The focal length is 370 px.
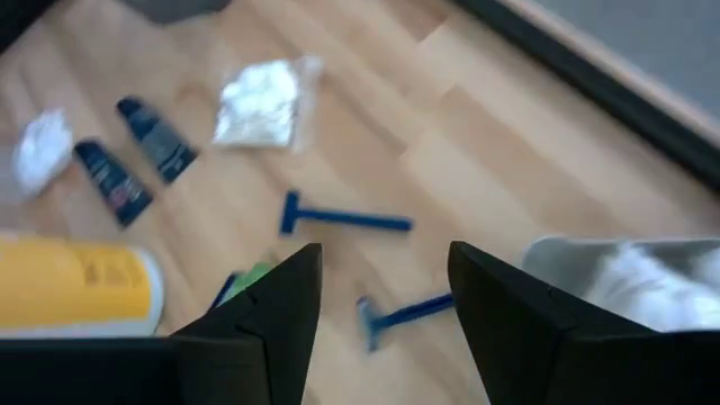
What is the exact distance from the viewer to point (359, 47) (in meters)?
0.355

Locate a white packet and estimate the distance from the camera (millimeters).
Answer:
(653, 282), 197 millimeters

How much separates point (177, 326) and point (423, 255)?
0.777 feet

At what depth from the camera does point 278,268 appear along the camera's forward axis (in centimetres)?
8.6

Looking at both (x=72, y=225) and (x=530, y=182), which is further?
(x=72, y=225)

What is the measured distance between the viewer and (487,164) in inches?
11.65

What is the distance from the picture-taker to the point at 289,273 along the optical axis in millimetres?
82

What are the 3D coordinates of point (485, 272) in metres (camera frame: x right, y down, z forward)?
(0.030, 0.017, 0.084)

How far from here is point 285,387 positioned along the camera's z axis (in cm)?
7.1

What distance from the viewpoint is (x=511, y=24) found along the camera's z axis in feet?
1.002

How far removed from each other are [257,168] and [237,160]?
24 mm

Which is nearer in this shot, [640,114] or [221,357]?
[221,357]

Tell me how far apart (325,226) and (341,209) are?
0.020m

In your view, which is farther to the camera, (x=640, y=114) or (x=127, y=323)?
(x=127, y=323)

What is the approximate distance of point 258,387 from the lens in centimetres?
5.6

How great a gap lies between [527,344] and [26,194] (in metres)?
0.563

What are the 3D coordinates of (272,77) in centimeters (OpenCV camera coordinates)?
(-8.1, -11.8, 35.0)

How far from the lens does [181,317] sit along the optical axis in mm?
339
